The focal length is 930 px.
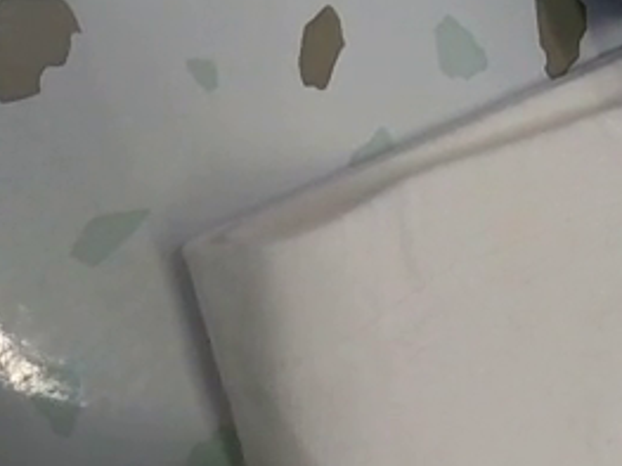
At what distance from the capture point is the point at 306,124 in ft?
0.53

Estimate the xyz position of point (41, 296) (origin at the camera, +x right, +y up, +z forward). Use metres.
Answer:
(-0.040, -0.010, 0.136)

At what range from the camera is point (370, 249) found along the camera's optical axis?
0.536 ft

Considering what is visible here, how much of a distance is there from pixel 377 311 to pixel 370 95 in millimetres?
38

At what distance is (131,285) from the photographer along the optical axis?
0.14 meters

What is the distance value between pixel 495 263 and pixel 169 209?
69 mm

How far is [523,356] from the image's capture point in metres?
0.19

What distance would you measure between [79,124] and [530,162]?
0.09 meters

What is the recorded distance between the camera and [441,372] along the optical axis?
0.18 m

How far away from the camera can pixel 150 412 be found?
146mm

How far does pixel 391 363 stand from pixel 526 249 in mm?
38

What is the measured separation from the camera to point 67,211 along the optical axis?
0.14 metres

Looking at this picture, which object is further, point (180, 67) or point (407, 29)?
point (407, 29)

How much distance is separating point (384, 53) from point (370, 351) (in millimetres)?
53

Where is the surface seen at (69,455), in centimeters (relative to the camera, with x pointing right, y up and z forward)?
(-3.7, -3.4, 13.9)

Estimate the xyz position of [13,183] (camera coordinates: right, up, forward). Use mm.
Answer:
(-43, 7, 134)

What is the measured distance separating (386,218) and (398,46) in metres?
0.03

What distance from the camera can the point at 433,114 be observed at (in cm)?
17.6

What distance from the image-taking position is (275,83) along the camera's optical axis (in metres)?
0.16

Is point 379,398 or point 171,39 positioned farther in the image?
point 379,398
